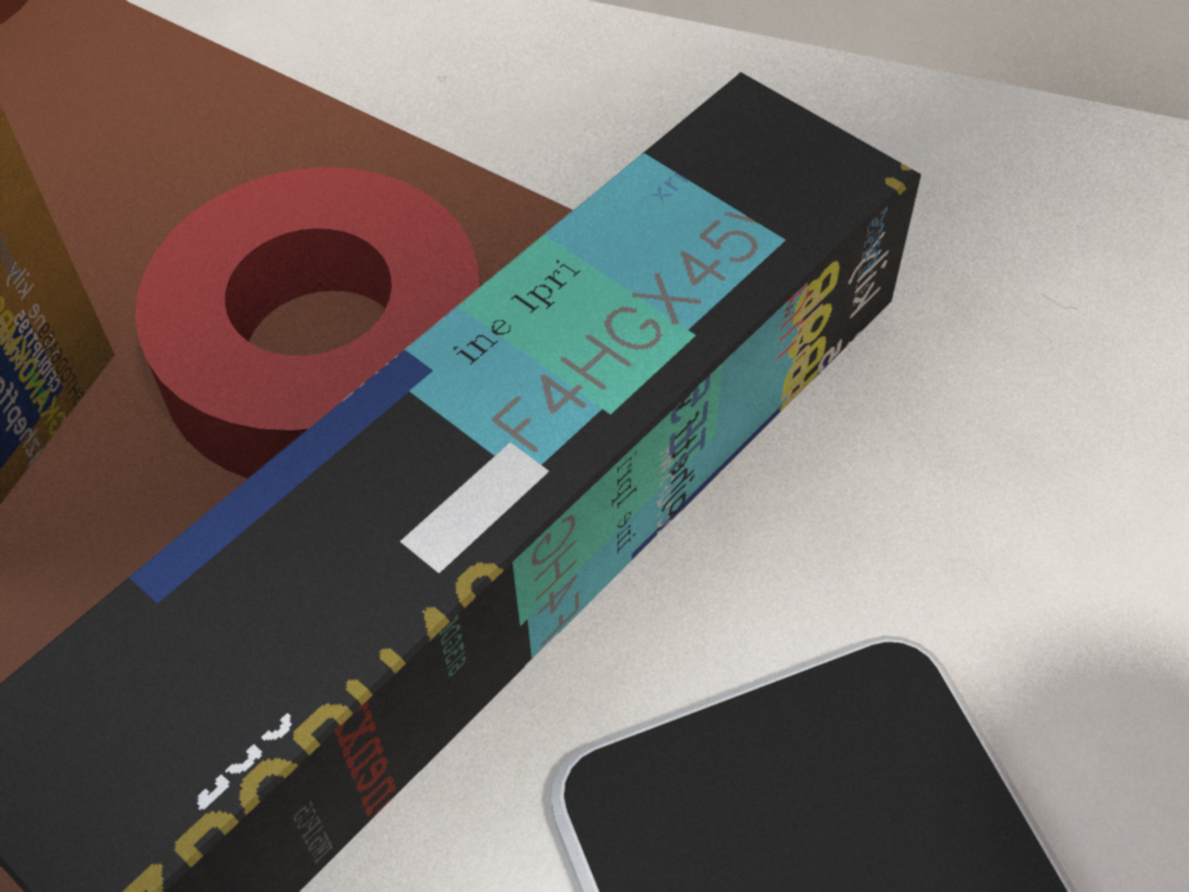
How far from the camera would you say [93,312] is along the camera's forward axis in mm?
288

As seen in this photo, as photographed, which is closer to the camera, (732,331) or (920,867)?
(920,867)

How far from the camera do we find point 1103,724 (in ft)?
0.827

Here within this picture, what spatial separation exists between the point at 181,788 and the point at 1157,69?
51.36 inches

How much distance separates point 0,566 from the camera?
0.272 m

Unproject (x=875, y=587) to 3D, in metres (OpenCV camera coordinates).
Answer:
(0.051, 0.026, 0.268)

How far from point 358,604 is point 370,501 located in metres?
0.018

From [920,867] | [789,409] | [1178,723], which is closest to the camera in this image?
[920,867]

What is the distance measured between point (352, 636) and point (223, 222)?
4.34 inches

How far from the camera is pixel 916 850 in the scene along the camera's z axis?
23.2cm

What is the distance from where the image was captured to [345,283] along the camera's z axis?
1.005 feet

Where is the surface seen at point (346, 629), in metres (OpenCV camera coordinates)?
(-0.037, 0.027, 0.221)

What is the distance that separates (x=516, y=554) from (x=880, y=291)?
106 millimetres

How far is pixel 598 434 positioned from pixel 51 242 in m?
0.109

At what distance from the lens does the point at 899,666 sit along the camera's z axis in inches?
9.83

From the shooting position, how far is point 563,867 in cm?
23.9

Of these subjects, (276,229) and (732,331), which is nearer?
(732,331)

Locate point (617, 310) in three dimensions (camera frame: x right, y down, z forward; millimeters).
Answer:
(4, -23, 255)

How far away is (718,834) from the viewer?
23.4cm

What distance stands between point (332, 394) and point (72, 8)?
0.156 m

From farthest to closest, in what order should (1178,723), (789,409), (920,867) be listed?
(789,409), (1178,723), (920,867)

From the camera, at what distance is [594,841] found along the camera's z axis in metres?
0.233

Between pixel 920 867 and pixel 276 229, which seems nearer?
pixel 920 867
